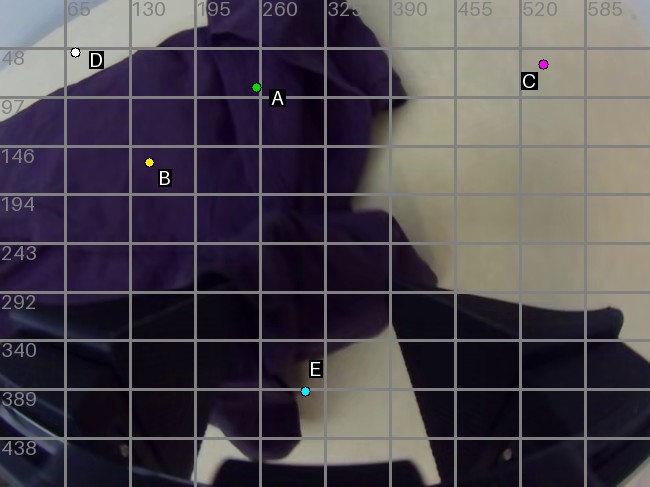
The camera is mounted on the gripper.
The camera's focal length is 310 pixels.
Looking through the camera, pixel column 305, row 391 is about one hundred seventy-nine millimetres away.
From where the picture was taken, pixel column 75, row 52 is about two hundred seventeen millimetres away.
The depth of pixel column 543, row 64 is one hundred sixty-five millimetres.
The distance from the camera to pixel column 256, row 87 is one hundred thirty-nine millimetres.
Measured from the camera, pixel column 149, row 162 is one hundred seventy-one millimetres away.
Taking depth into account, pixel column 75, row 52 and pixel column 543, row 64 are four hundred seventy-three millimetres apart.
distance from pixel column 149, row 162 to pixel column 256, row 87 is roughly eighty-nine millimetres
